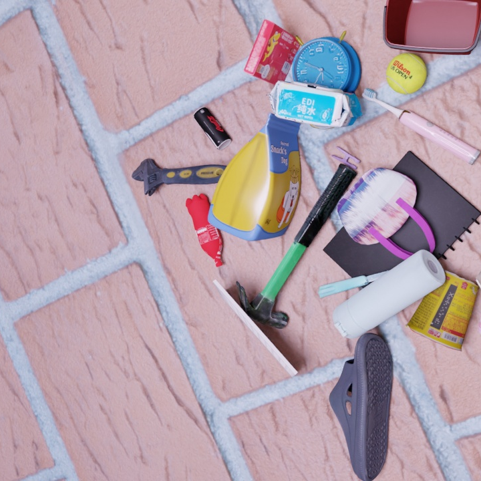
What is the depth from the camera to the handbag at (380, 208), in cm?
102.2
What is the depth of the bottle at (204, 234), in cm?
115.7
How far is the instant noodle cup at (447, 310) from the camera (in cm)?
100.9
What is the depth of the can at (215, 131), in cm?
113.9
